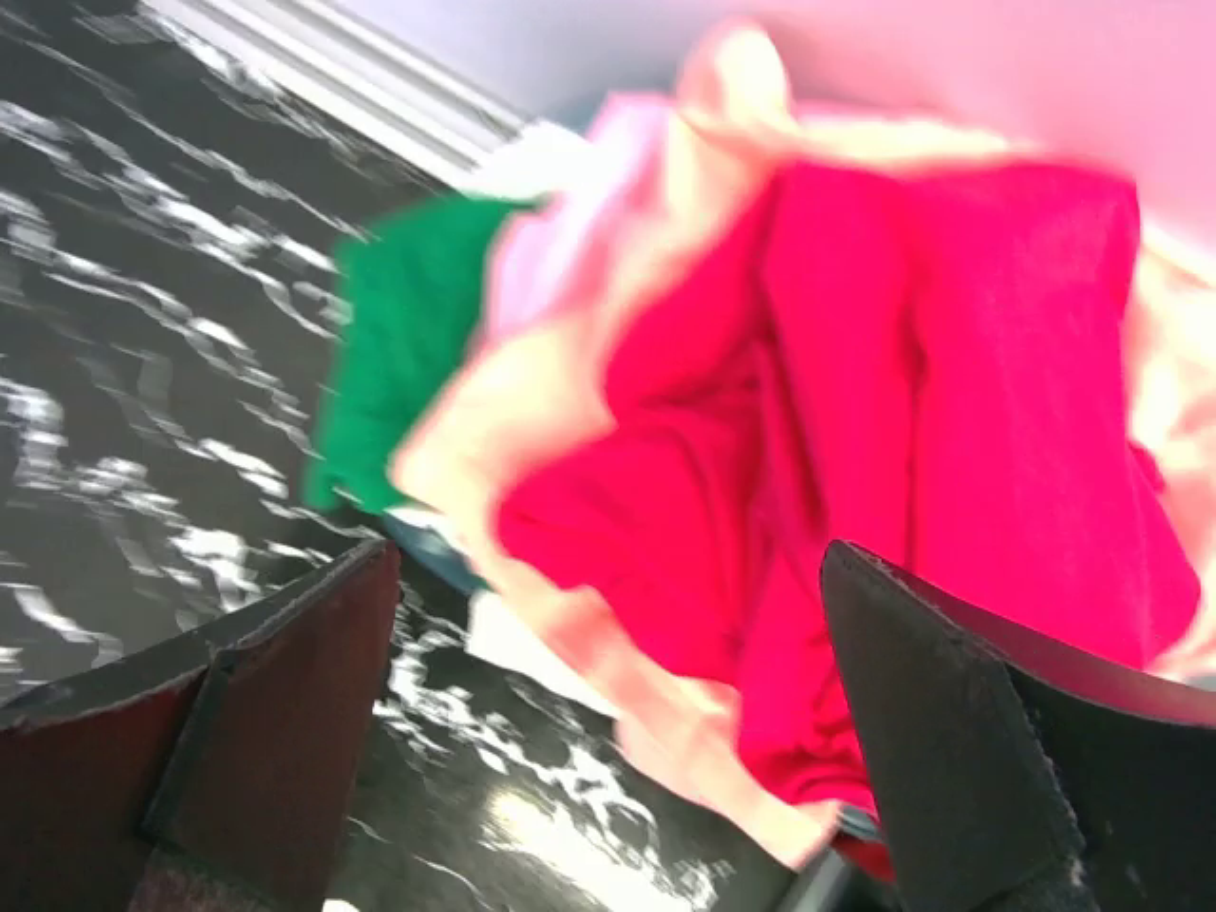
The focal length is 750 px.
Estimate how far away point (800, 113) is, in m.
0.268
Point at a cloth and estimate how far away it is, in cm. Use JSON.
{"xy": [893, 380], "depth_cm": 22.2}
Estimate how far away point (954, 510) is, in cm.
21.5
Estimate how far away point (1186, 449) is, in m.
0.267
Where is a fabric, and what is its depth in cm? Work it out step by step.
Location: (411, 276)
Edges: (319, 508), (443, 197)
Size in pixels = √((443 − 319)² + (508 − 197)²) = 335 px
Actual size ≈ 16.0 cm
Depth = focal length × actual size ÷ size in pixels = 750 × 16.0 ÷ 335 = 35.8 cm
